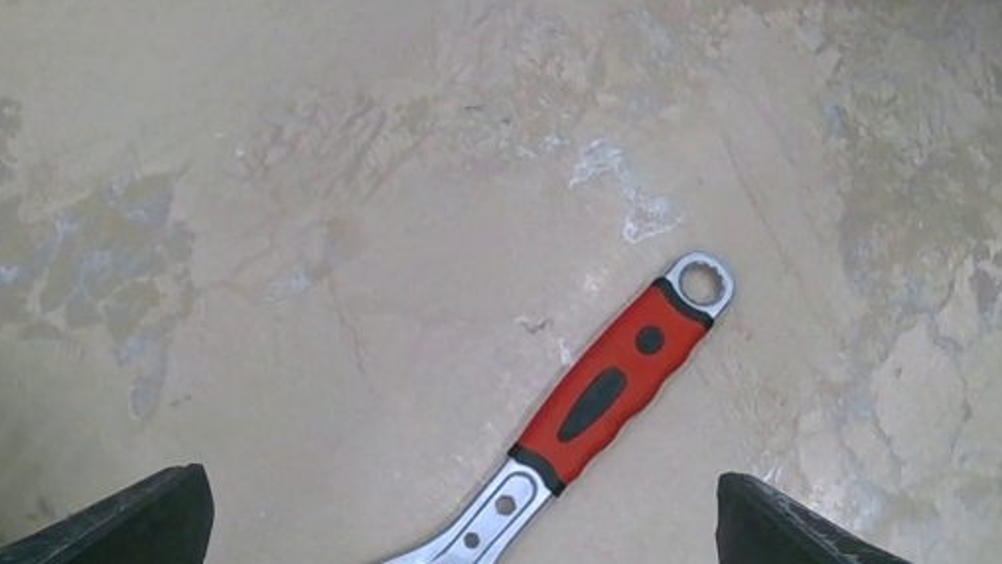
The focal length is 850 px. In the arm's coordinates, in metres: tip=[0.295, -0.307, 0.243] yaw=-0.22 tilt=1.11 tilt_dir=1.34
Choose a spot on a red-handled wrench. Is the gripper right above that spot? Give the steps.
Red-handled wrench: pixel (582, 423)
Where the gripper would land: (460, 543)
Error right in the image ~ 0.051 m
Error up in the image ~ 0.052 m
Image right, in the arm's axes = (cos(yaw), sin(yaw)) = (cos(-0.22), sin(-0.22)) = (0.976, -0.218)
Image up, in the arm's axes = (-sin(yaw), cos(yaw)) = (0.218, 0.976)
Move = error right * image right + error up * image up = 0.051 * (0.976, -0.218) + 0.052 * (0.218, 0.976) = (0.061, 0.040) m
Goal = tip + move = (0.295, -0.307) + (0.061, 0.040) = (0.356, -0.267) m
Distance to move = sqrt(0.061**2 + 0.040**2) = 0.073 m
Lined up (within 0.02 m)? 0.073 >= 0.02, so no
